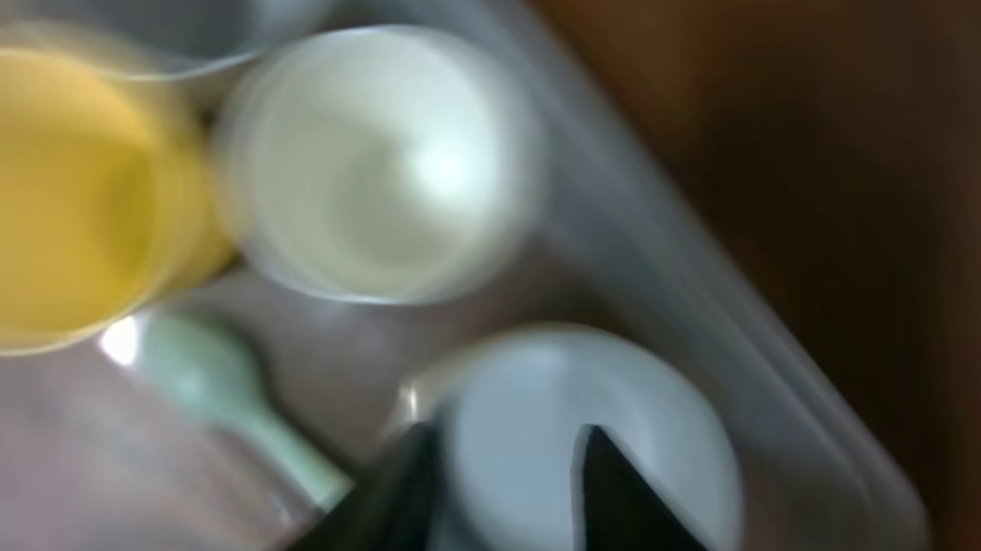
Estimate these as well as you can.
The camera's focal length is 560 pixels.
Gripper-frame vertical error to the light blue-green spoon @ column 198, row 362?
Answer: down by 6.1 centimeters
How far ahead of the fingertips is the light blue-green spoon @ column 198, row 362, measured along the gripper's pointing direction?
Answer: 11.9 centimeters
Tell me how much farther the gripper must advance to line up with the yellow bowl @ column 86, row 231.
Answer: 10.5 centimeters
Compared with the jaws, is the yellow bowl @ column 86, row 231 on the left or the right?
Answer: left
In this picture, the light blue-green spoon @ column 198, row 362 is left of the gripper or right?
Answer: left
